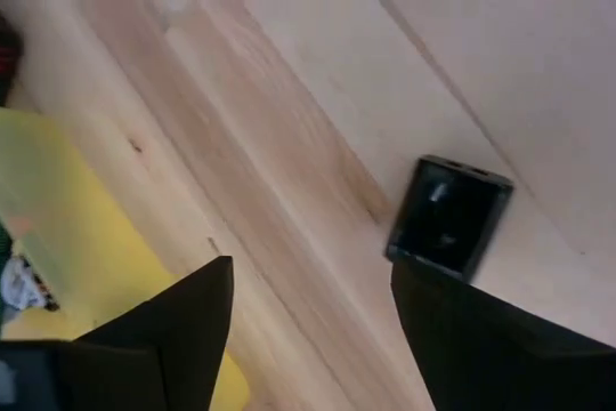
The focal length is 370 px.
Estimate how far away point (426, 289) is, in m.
0.084
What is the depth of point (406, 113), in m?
0.149
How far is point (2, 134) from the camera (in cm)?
20.8
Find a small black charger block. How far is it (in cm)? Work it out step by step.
Location: (458, 194)
Edge pixels: (404, 202), (491, 235)
Span in pixels = sqrt((491 - 404)^2 + (235 - 202)^2) = 93 px
Physical span: about 2.9 cm
Depth = focal length * physical span / span in pixels = 370 * 2.9 / 93 = 11.5 cm
